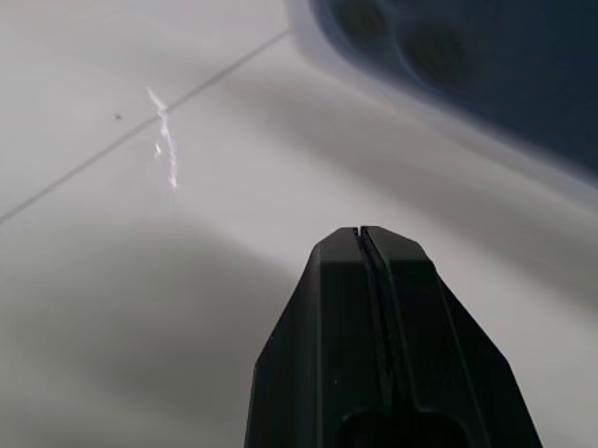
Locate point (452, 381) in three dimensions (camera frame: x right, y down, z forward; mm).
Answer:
(18, 18, 62)

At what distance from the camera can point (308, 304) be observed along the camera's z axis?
0.241 ft

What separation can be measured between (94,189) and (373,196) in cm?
11.0

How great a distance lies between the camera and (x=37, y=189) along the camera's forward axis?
216 millimetres

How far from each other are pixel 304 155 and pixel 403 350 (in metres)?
0.16

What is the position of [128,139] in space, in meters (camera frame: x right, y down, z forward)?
(-0.074, -0.037, 0.233)

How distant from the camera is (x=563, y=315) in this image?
0.16m

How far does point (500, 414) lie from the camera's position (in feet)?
0.20

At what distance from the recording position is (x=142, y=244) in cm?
19.2

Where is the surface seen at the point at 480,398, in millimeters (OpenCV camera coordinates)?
(21, 20, 61)

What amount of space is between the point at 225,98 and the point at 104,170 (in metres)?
0.06

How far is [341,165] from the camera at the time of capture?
208 millimetres

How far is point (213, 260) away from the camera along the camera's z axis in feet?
0.60

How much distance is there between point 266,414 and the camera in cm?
6.3

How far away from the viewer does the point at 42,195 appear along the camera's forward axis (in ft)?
0.70

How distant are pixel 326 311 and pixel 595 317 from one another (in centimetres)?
12.2
